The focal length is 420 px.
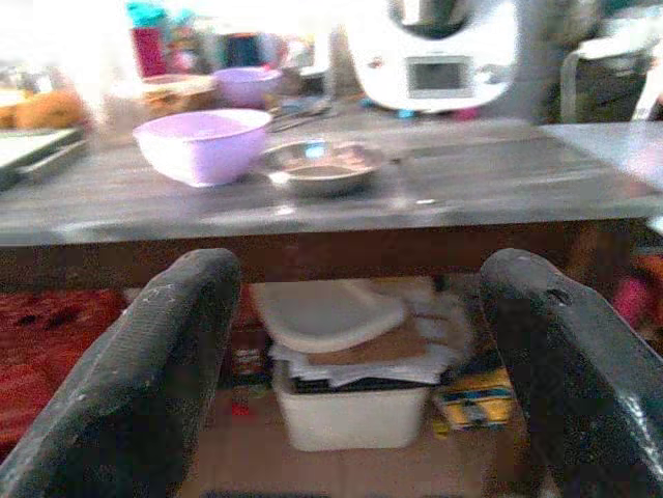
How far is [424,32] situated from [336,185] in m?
0.50

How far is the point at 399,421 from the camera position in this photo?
2.956 ft

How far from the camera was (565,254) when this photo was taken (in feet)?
1.44

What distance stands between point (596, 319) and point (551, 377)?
0.47 inches

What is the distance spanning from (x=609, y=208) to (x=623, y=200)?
0.70 inches

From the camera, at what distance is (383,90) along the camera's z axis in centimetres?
72.8

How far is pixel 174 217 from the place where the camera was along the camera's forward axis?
0.40 meters

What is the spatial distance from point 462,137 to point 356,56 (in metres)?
0.26

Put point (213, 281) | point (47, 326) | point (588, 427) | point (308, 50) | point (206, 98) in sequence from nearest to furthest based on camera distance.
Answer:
point (588, 427), point (213, 281), point (47, 326), point (206, 98), point (308, 50)

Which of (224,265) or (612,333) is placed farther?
(224,265)

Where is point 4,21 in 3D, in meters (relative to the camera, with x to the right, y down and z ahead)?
(-0.628, -0.428, 0.792)

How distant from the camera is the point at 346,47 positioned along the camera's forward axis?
2.994ft

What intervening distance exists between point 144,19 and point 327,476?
103.5 cm

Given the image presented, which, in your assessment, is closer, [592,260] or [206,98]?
[592,260]

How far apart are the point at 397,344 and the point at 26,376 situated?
0.63 m

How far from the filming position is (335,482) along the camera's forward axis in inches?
35.14

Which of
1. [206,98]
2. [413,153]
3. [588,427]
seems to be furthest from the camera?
[206,98]

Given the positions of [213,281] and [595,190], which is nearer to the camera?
[213,281]

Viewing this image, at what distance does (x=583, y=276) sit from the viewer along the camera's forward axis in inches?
18.28

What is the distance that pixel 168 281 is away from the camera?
0.07 metres

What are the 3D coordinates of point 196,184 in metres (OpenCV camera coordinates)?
(-0.152, -0.069, 0.453)

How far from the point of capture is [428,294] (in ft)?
3.25

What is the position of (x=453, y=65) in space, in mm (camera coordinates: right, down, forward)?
(204, -318, 732)
